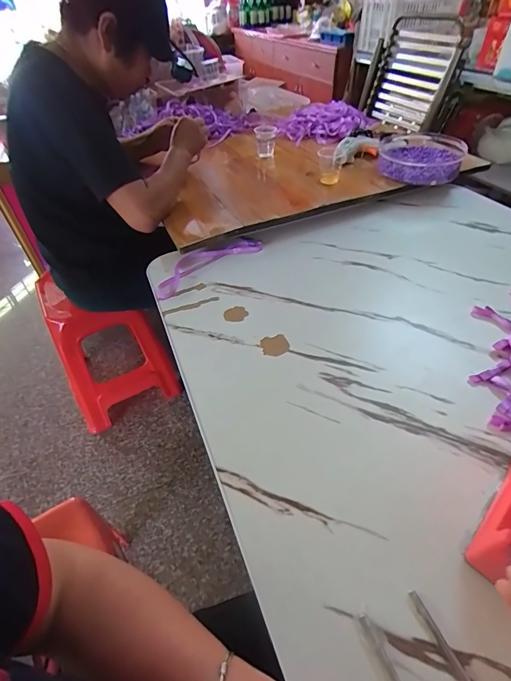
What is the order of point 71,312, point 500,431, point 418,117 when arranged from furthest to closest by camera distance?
1. point 418,117
2. point 71,312
3. point 500,431

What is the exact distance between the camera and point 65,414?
4.610 ft

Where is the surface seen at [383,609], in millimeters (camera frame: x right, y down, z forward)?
(113, 236, 316)

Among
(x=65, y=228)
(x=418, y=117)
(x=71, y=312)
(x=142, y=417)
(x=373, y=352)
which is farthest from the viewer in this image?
(x=418, y=117)

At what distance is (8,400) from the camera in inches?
58.47

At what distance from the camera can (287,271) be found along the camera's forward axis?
2.450 ft

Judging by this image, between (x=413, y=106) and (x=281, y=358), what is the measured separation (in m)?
2.353

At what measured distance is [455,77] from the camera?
174.3 cm

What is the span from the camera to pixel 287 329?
1.897 feet

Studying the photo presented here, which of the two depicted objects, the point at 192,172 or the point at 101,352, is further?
the point at 101,352

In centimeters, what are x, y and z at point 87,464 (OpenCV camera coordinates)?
(-58.1, 42.9, 124.2)

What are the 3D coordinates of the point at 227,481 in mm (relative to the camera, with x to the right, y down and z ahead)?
(-32, 159, 407)

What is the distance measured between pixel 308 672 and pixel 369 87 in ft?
9.072

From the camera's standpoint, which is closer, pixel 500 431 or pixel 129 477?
pixel 500 431

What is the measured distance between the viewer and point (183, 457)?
1.236m

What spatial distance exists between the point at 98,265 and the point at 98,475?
0.716m

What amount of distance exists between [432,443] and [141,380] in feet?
3.563

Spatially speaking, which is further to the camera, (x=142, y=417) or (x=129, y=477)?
(x=142, y=417)

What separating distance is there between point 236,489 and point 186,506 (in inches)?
32.19

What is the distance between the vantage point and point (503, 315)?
0.576 metres

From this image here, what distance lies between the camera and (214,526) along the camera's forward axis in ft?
3.507

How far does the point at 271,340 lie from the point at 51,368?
1410 mm

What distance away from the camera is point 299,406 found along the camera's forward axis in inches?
18.56
